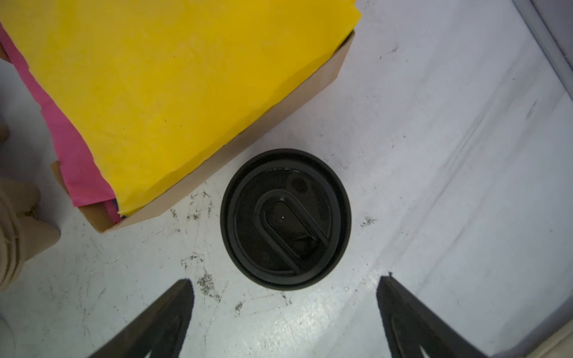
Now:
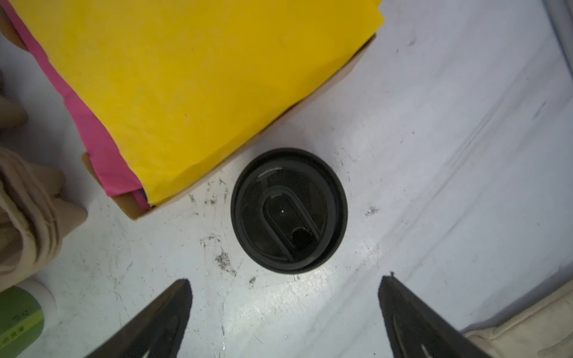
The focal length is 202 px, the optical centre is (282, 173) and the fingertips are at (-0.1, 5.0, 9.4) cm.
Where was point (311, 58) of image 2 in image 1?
[292, 59]
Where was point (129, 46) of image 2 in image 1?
[111, 55]
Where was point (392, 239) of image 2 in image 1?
[393, 253]
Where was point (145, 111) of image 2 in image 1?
[124, 118]
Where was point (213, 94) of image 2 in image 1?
[194, 98]
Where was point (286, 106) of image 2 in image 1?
[268, 106]
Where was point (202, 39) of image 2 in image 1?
[185, 46]
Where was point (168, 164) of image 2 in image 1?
[145, 172]
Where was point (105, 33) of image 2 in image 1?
[88, 43]
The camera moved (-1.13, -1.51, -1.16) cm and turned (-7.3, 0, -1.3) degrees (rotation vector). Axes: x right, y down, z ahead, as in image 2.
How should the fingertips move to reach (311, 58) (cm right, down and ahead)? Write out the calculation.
In image 1: (292, 59)
Lens distortion: small
Without the rotation = (292, 59) rotated by (7.3, 0, 1.3) degrees = (296, 23)
Disparity in y = 23 - 58 = -35 px
Pixels from centre = 23 - 173 = -150 px
Depth = (focal length · move down - pixels from centre · move ahead) / disparity = (202 · (-1.51) - (-150) · (-1.16)) / (-35) = (-305.02 - 174) / (-35) = -479.02 / (-35) = 13.7 cm
Right of the camera ≈ 2.0 cm
Down from the camera ≈ -7.3 cm
Offset = (right, down, depth) - fingertips = (2.0, -7.3, 13.7) - (-0.1, 5.0, 9.4) = (2.1, -12.3, 4.3) cm
If I closed now, would that point be between the fingertips? no
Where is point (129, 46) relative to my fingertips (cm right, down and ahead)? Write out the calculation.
In image 1: (111, 55)
Lens distortion: small
Without the rotation = (111, 55) rotated by (7.3, 0, 1.3) degrees = (99, 13)
Disparity in y = 13 - 46 = -33 px
Pixels from centre = 13 - 173 = -160 px
Depth = (focal length · move down - pixels from centre · move ahead) / disparity = (202 · (-1.51) - (-160) · (-1.16)) / (-33) = (-305.02 - 185.6) / (-33) = -490.62 / (-33) = 14.9 cm
Right of the camera ≈ -11.4 cm
Down from the camera ≈ -8.8 cm
Offset = (right, down, depth) - fingertips = (-11.4, -8.8, 14.9) - (-0.1, 5.0, 9.4) = (-11.3, -13.8, 5.5) cm
If I closed now, would that point be between the fingertips? no
